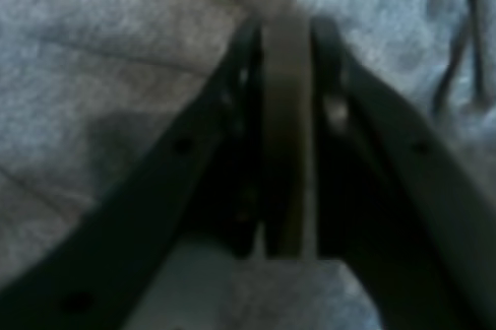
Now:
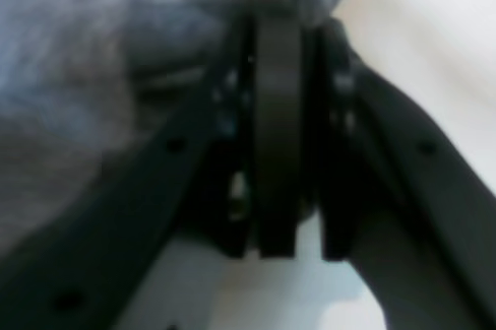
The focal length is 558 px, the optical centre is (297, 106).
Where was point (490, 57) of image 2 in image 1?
out of view
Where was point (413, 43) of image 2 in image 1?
out of view
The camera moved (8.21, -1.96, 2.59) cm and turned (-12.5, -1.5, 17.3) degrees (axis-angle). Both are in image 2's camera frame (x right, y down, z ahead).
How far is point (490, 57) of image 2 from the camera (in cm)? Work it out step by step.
Match in image 1: out of view, so can't triangulate
Depth ≈ 17.0 cm
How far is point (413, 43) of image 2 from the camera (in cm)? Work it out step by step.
Match in image 1: out of view, so can't triangulate
Depth ≈ 16.4 cm
